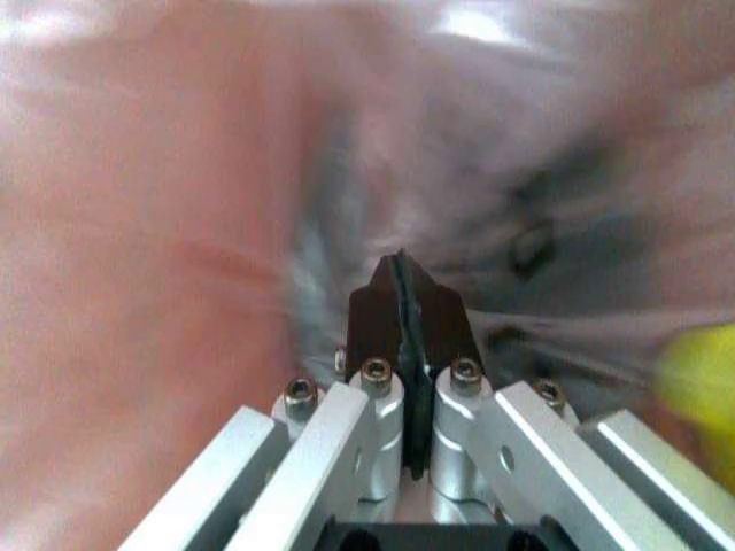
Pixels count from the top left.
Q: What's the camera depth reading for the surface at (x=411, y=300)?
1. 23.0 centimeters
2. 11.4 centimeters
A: 2
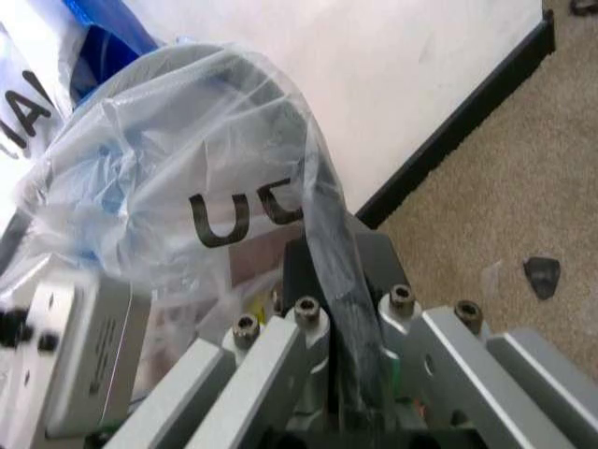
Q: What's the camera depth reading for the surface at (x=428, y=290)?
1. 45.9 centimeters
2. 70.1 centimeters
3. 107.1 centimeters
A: 1
